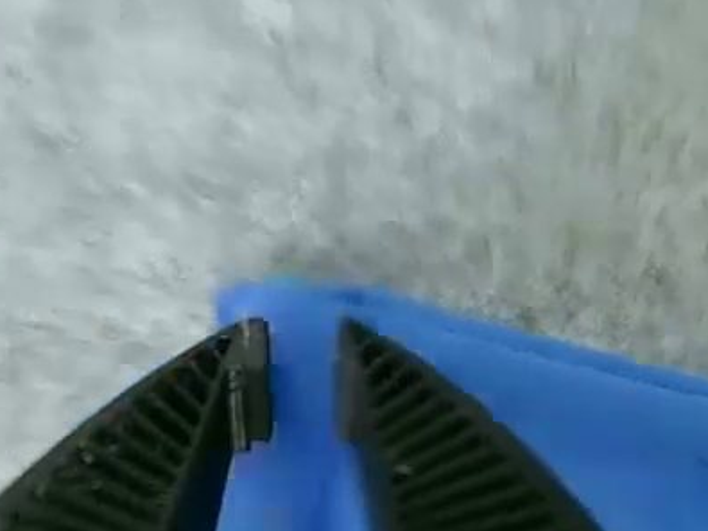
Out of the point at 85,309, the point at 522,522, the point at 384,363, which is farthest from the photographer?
the point at 85,309

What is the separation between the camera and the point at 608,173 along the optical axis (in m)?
0.157

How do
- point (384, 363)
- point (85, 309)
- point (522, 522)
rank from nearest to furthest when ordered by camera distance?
point (522, 522), point (384, 363), point (85, 309)

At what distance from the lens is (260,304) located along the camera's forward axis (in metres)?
0.148

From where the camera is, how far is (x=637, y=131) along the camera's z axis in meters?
0.156

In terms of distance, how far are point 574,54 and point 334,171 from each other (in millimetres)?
49

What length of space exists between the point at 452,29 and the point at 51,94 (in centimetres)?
7.3

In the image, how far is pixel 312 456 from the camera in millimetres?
149

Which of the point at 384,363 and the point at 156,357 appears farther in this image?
the point at 156,357

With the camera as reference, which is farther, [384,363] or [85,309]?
[85,309]

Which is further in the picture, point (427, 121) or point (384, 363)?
point (427, 121)

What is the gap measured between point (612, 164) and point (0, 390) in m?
0.122

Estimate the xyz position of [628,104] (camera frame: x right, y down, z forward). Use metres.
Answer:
(0.051, -0.030, 0.155)

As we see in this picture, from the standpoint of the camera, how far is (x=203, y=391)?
0.114 m

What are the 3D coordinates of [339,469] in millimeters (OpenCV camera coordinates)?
(-3, 36, 150)

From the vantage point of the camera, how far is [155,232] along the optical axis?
0.147 metres

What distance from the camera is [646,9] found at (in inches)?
5.99

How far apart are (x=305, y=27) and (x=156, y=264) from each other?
0.167ft

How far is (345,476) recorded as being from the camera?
15.0 cm

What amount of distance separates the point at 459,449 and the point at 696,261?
0.088m

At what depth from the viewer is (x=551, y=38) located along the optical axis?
0.150 meters

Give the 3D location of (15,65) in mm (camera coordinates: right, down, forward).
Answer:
(-59, -35, 136)

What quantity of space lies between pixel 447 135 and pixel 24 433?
96mm
